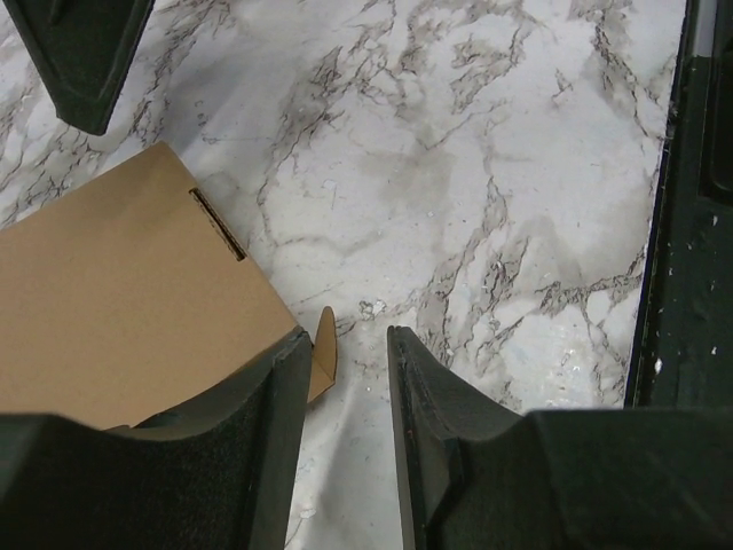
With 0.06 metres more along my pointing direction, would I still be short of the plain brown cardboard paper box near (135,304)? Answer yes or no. No
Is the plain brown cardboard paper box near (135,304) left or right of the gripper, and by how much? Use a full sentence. The TCP must translate sideways to align with the plain brown cardboard paper box near (135,304), by 9.0 centimetres to the left.
